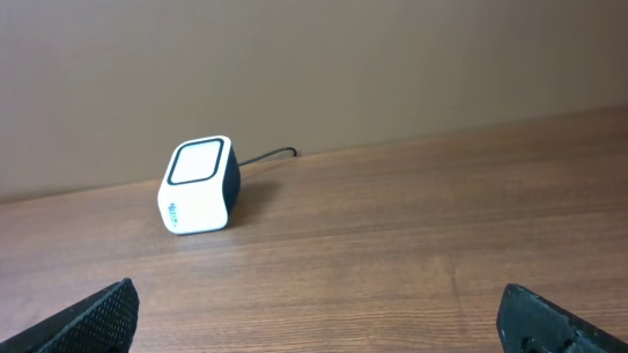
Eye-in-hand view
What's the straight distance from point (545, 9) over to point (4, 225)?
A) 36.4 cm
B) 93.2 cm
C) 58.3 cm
B)

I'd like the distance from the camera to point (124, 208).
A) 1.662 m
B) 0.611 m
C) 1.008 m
B)

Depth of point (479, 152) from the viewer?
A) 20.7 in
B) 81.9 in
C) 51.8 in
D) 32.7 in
A)

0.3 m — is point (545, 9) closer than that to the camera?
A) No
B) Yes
A)

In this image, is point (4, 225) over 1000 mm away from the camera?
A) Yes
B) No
B)

